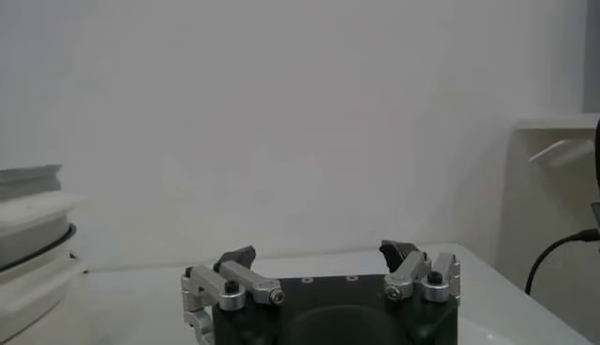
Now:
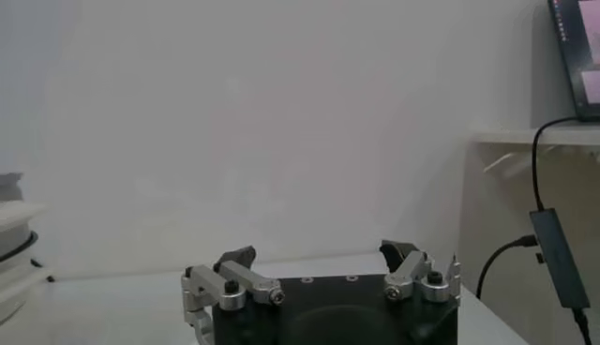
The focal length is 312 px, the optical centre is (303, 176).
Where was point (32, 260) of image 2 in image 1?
[71, 254]
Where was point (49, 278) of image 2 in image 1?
[85, 272]
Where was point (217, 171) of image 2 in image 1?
[247, 163]
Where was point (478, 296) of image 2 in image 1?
[527, 292]
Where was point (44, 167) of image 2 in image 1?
[78, 161]
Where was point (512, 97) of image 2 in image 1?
[563, 79]
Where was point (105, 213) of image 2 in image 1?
[136, 206]
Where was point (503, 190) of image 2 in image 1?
[551, 181]
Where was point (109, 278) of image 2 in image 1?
[141, 272]
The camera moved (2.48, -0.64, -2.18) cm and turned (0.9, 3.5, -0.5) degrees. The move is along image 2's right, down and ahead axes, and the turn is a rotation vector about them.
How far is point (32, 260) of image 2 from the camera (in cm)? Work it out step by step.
Match in image 1: (71, 254)
Lens distortion: small
With the camera's turn undone = (71, 254) rotated by (-0.9, -3.5, 0.5) degrees = (38, 261)
Disparity in x = 38 − 32 = 6 px, too small to triangulate
Depth by eye ≈ 56.0 cm
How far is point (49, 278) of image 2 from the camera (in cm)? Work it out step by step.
Match in image 1: (85, 272)
Lens distortion: small
With the camera's turn undone = (85, 272) rotated by (-0.9, -3.5, 0.5) degrees = (53, 280)
Disparity in x = 53 − 49 = 4 px, too small to triangulate
Depth by eye ≈ 59.6 cm
